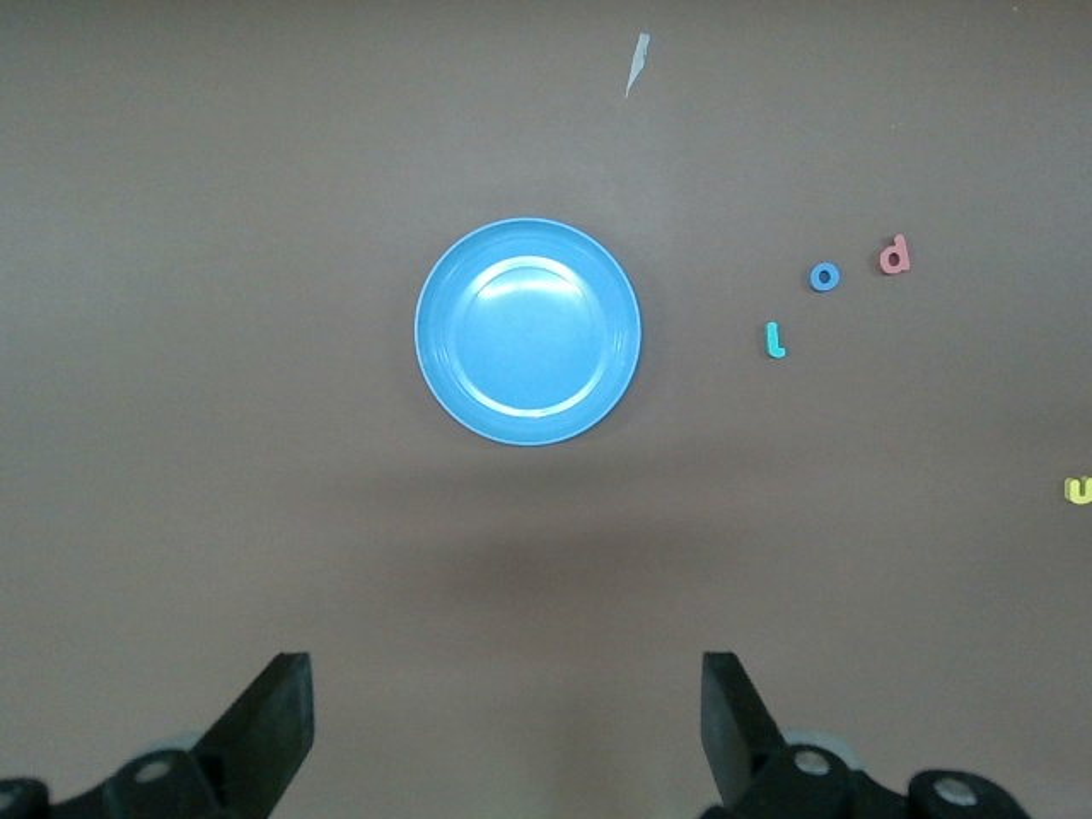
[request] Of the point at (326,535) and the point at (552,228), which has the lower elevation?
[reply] It's the point at (326,535).
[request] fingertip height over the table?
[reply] The drop is 17.8 in.
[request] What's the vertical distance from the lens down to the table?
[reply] It's 23.8 in up.
